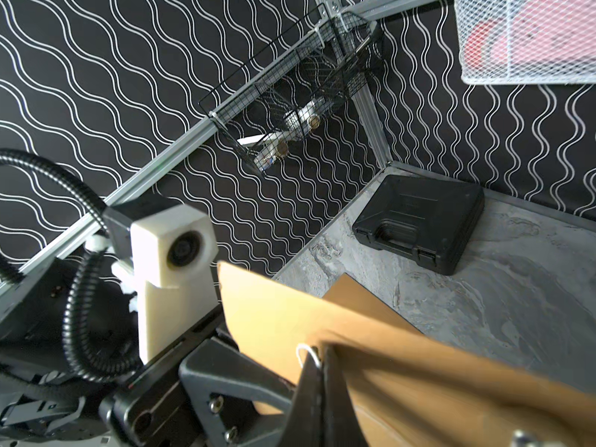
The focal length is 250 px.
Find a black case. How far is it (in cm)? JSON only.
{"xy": [421, 221], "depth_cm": 52.6}
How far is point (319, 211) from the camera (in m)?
0.797
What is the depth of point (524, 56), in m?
0.261
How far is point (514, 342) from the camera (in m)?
0.383
